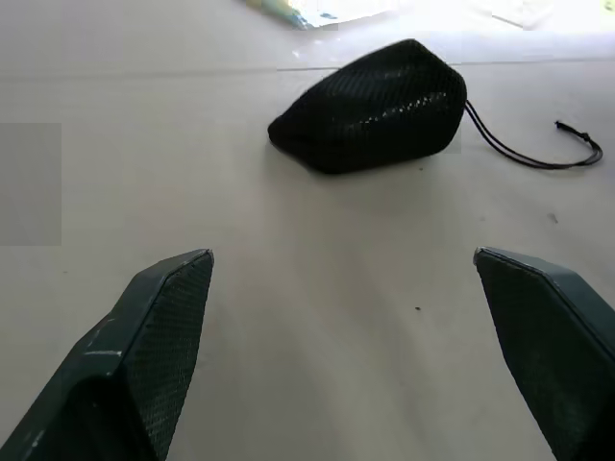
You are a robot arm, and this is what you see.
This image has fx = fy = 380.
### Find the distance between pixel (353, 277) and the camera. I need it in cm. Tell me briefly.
Seen from the camera, pixel (353, 277) lies at a depth of 16.6cm.

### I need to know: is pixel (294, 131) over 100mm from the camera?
yes

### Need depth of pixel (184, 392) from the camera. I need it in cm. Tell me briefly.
Relative to the camera, pixel (184, 392) sits at a depth of 8.2cm.

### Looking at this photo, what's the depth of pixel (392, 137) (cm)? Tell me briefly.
Seen from the camera, pixel (392, 137) lies at a depth of 21.8cm.

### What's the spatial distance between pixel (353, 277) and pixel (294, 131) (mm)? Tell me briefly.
Pixel (294, 131) lies at a distance from pixel (353, 277) of about 92mm.

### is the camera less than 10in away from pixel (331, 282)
yes

